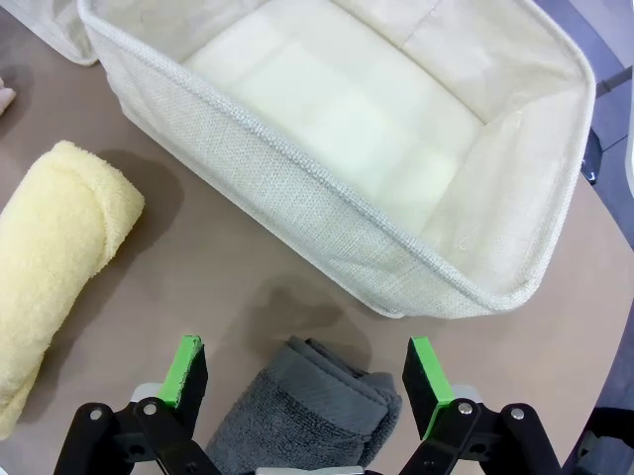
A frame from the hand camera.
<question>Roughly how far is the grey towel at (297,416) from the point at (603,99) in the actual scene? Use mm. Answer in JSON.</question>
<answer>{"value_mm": 1764}</answer>
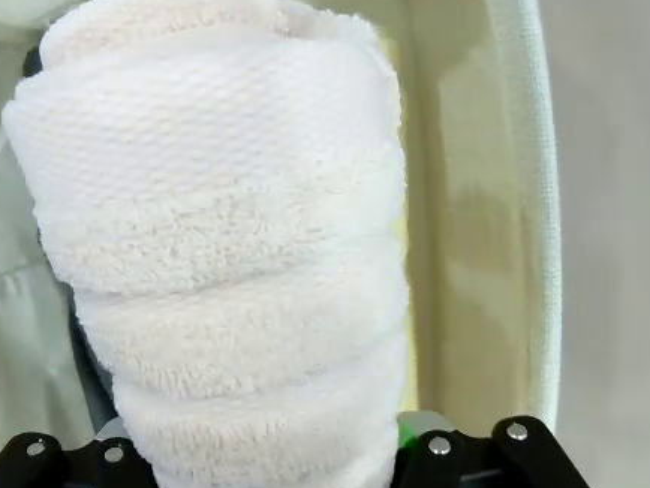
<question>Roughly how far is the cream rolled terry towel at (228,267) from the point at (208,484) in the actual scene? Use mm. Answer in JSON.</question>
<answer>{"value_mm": 43}</answer>
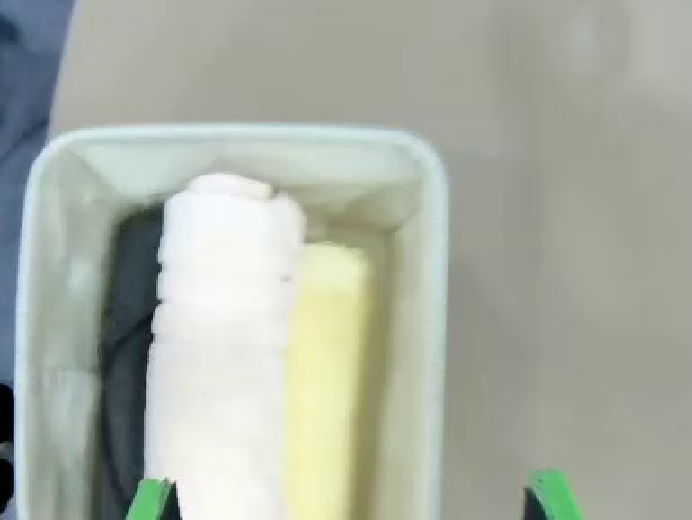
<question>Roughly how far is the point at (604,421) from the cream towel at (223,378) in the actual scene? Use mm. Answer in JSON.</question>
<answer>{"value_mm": 281}</answer>
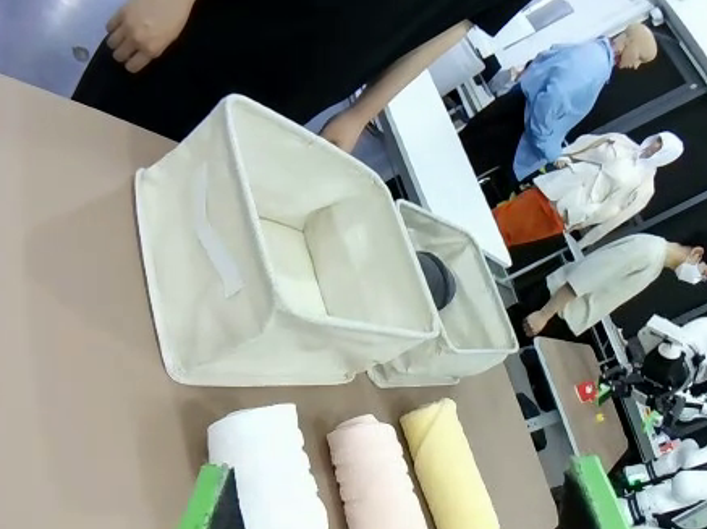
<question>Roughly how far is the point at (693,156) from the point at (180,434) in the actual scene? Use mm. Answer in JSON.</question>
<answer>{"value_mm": 3995}</answer>
